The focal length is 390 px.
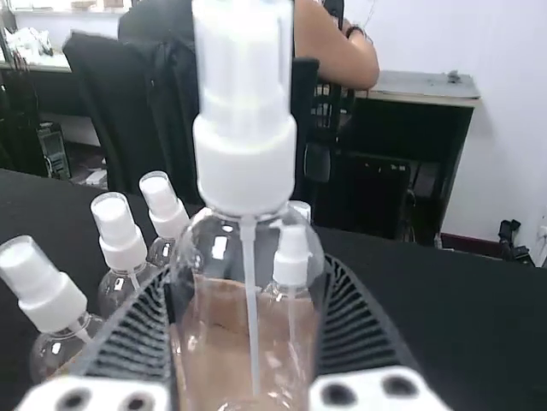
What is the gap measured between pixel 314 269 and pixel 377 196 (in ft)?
5.570

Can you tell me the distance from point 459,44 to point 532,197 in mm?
678

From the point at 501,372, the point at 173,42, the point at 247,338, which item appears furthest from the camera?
the point at 173,42

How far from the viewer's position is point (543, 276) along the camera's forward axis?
14.59 inches

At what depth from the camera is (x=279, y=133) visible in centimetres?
9.0

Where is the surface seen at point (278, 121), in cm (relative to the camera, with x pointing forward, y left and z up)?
(8.9, -0.2, 1.8)

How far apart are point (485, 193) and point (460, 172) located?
0.136m

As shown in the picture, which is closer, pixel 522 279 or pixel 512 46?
pixel 522 279

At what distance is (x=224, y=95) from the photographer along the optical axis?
84 millimetres

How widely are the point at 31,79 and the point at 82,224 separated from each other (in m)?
1.941

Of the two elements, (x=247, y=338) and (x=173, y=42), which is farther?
(x=173, y=42)

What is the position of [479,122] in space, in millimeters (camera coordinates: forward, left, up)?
(1596, -862, 325)

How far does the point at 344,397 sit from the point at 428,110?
5.745ft

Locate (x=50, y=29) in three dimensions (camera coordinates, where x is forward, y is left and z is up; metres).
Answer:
(2.406, 1.346, 1.062)

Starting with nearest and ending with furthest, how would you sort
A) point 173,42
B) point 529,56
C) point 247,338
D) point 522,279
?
point 247,338 → point 522,279 → point 173,42 → point 529,56

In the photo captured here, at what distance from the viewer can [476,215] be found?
171.6cm

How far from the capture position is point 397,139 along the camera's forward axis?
1.750m

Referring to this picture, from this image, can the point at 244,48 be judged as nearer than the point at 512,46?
Yes

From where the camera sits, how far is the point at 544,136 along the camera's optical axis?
1.437 metres

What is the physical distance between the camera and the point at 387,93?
62.96 inches

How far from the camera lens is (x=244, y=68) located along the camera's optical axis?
0.265 feet

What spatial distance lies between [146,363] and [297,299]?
4.2 cm

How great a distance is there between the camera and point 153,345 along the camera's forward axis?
0.091m
